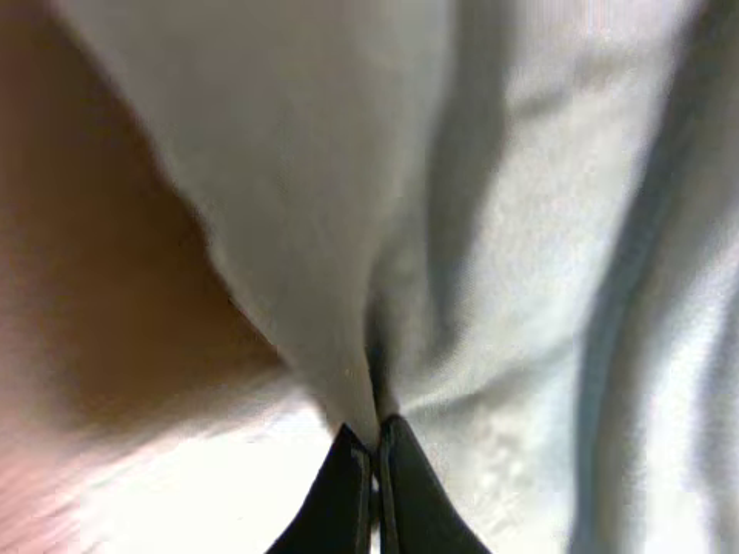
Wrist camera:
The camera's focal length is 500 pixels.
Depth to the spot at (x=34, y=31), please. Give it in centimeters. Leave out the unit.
8.7
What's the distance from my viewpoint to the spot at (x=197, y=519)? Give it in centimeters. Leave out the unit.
11.3
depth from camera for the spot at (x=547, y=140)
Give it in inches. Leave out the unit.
4.9
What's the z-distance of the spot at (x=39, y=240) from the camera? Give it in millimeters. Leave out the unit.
94
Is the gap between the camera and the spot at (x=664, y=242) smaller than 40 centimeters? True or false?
True
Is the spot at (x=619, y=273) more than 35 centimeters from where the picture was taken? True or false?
False
